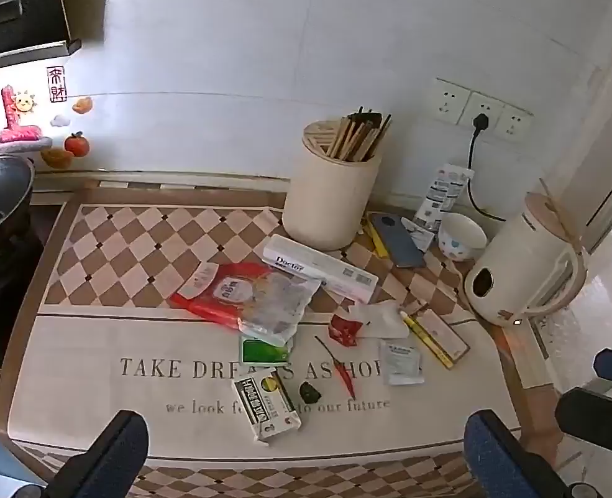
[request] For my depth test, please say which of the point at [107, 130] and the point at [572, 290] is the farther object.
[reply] the point at [107, 130]
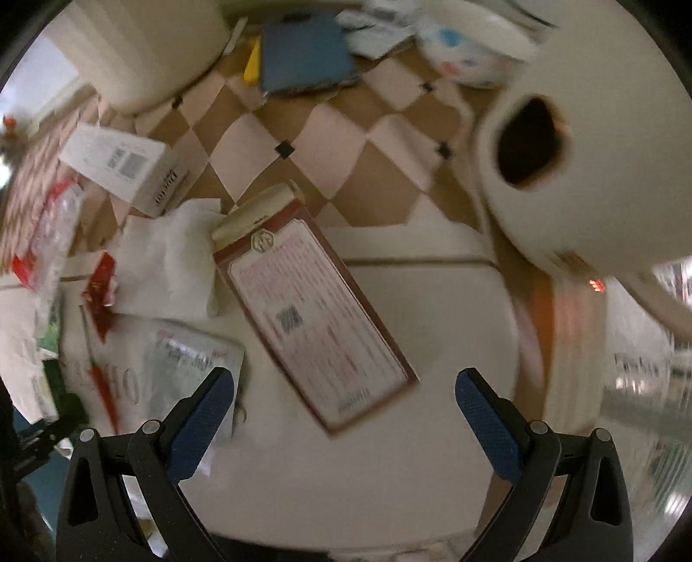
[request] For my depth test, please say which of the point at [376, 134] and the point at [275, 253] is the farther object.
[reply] the point at [376, 134]
